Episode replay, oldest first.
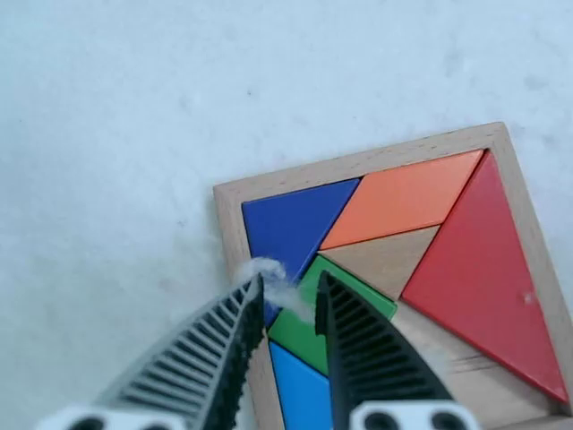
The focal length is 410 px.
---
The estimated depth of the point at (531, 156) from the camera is 6.0 inches.
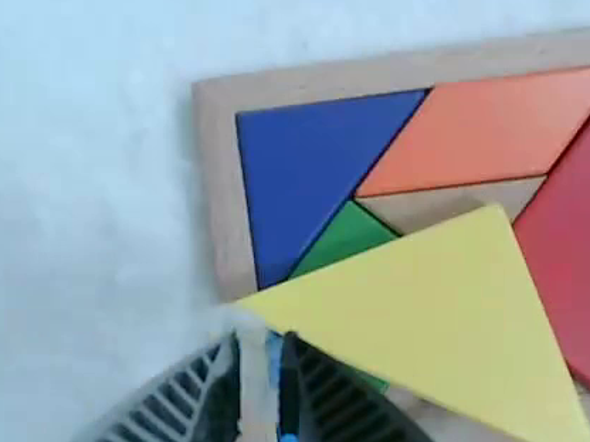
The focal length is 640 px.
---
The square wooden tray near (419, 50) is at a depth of 6.1 inches.
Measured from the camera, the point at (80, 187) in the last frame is 5.9 inches away.
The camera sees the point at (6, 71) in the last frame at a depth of 5.9 inches.
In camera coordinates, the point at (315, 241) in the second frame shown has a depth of 5.8 inches.
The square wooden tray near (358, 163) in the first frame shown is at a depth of 5.9 inches.
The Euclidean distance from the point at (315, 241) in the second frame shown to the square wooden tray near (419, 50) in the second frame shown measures 2.0 inches.
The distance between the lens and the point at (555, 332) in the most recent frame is 5.8 inches.
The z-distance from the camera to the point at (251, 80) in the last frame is 5.8 inches.
